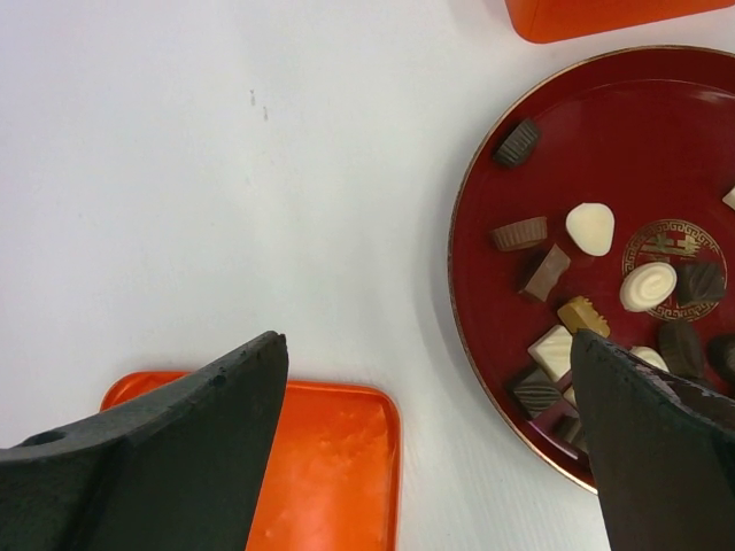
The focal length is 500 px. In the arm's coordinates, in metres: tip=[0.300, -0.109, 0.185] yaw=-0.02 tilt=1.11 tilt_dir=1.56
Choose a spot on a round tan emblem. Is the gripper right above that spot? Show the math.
Round tan emblem: pixel (674, 241)
Where the gripper would land: (437, 367)
Error right in the image: about 0.159 m
Error up in the image: about 0.080 m
Image right, in the arm's axes = (cos(yaw), sin(yaw)) = (cos(-0.02), sin(-0.02)) = (1.000, -0.020)
Image up, in the arm's axes = (-sin(yaw), cos(yaw)) = (0.020, 1.000)
Move = error right * image right + error up * image up = 0.159 * (1.000, -0.020) + 0.080 * (0.020, 1.000) = (0.161, 0.077) m
Goal = tip + move = (0.300, -0.109) + (0.161, 0.077) = (0.461, -0.032) m
Length of the move = sqrt(0.161^2 + 0.077^2) = 0.178 m
Lined up (within 0.02 m)? 0.178 >= 0.02, so no
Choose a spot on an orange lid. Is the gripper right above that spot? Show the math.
Orange lid: pixel (330, 493)
Where the gripper would land: (437, 367)
Error right in the image: about -0.066 m
Error up in the image: about -0.075 m
Image right, in the arm's axes = (cos(yaw), sin(yaw)) = (cos(-0.02), sin(-0.02)) = (1.000, -0.020)
Image up, in the arm's axes = (-sin(yaw), cos(yaw)) = (0.020, 1.000)
Move = error right * image right + error up * image up = -0.066 * (1.000, -0.020) + (-0.075) * (0.020, 1.000) = (-0.068, -0.074) m
Goal = tip + move = (0.300, -0.109) + (-0.068, -0.074) = (0.232, -0.183) m
Length of the move = sqrt((-0.068)^2 + (-0.074)^2) = 0.100 m
Lined up (within 0.02 m)? 0.100 >= 0.02, so no
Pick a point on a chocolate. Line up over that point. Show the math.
Chocolate: pixel (556, 263)
Where the gripper would land: (437, 367)
Error right in the image: about 0.075 m
Error up in the image: about 0.062 m
Image right, in the arm's axes = (cos(yaw), sin(yaw)) = (cos(-0.02), sin(-0.02)) = (1.000, -0.020)
Image up, in the arm's axes = (-sin(yaw), cos(yaw)) = (0.020, 1.000)
Move = error right * image right + error up * image up = 0.075 * (1.000, -0.020) + 0.062 * (0.020, 1.000) = (0.076, 0.060) m
Goal = tip + move = (0.300, -0.109) + (0.076, 0.060) = (0.376, -0.049) m
Length of the move = sqrt(0.076^2 + 0.060^2) = 0.097 m
Lined up already (within 0.02 m)? 0.097 >= 0.02, so no
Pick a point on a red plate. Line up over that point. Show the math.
Red plate: pixel (664, 119)
Where the gripper would land: (437, 367)
Error right in the image: about 0.162 m
Error up in the image: about 0.169 m
Image right, in the arm's axes = (cos(yaw), sin(yaw)) = (cos(-0.02), sin(-0.02)) = (1.000, -0.020)
Image up, in the arm's axes = (-sin(yaw), cos(yaw)) = (0.020, 1.000)
Move = error right * image right + error up * image up = 0.162 * (1.000, -0.020) + 0.169 * (0.020, 1.000) = (0.165, 0.166) m
Goal = tip + move = (0.300, -0.109) + (0.165, 0.166) = (0.465, 0.057) m
Length of the move = sqrt(0.165^2 + 0.166^2) = 0.234 m
Lined up already (within 0.02 m)? 0.234 >= 0.02, so no
